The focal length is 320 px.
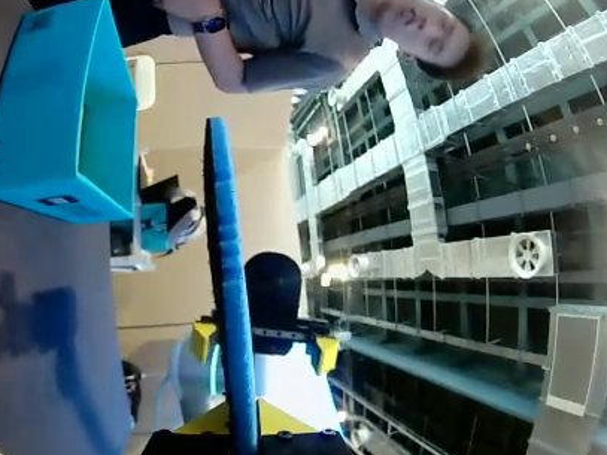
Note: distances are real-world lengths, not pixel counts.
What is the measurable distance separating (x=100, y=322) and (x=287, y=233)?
2.015m

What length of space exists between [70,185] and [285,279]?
0.918 feet

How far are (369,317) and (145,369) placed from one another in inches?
185.62

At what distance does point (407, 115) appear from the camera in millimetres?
4282

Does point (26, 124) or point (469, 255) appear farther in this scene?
point (469, 255)

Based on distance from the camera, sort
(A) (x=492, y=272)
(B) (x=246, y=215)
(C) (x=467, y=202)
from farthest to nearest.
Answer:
1. (C) (x=467, y=202)
2. (A) (x=492, y=272)
3. (B) (x=246, y=215)

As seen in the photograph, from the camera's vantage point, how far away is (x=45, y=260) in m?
0.405

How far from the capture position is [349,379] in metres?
6.116

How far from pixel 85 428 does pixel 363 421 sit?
6.247 m

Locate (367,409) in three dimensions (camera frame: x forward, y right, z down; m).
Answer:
(5.431, 1.403, 3.508)

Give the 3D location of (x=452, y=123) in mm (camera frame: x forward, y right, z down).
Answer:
(3520, 1895, -1357)

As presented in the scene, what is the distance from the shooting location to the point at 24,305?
314 mm

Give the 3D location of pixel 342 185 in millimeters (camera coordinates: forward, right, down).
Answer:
(6019, 752, -808)

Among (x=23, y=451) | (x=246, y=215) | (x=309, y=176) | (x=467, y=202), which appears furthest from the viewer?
(x=309, y=176)

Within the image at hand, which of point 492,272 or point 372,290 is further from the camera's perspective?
point 372,290

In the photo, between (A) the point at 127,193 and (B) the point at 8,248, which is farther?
(A) the point at 127,193

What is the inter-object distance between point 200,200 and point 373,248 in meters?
3.900

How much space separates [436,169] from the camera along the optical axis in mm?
4250

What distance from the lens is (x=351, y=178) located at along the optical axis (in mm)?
5749

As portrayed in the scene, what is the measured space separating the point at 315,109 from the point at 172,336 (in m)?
6.003

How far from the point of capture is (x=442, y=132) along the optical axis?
12.146 feet

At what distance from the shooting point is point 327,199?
6.500 metres

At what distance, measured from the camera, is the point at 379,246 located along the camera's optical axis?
5.593 meters
